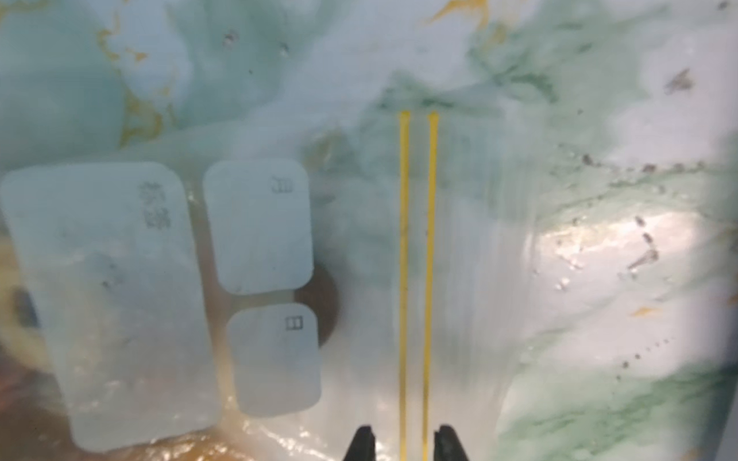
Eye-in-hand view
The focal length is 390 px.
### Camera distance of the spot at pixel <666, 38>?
Approximately 6.6 cm.

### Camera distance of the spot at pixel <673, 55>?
Approximately 6.6 cm.

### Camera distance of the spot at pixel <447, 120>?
Approximately 7.7 cm.

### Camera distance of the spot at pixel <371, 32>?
Approximately 7.4 cm.

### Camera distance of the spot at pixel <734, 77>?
Approximately 6.6 cm.

